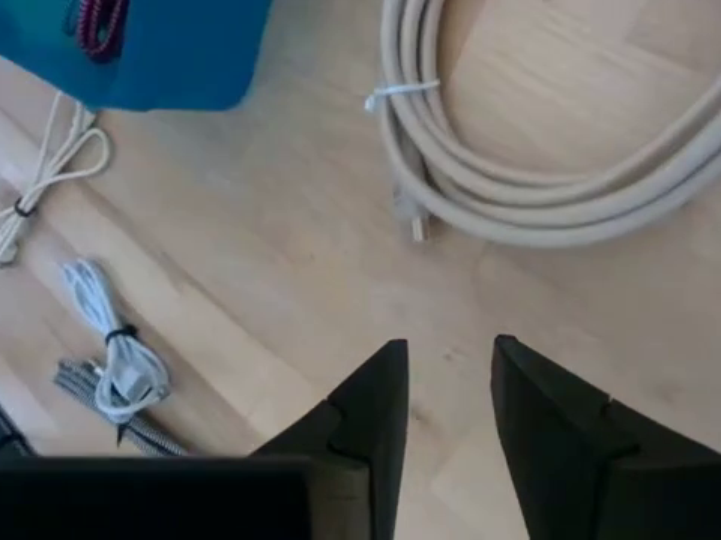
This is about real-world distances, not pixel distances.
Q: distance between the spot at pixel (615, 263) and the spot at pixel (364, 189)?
4.1 in.
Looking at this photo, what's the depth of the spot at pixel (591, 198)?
5.9 in.
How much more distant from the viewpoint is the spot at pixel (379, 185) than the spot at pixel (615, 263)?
1.8 in.
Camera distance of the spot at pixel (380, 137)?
7.1 in.
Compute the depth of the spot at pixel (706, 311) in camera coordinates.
5.6 in.
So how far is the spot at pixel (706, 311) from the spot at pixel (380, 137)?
4.9 in.
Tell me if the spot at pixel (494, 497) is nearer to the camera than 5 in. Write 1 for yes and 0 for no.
0
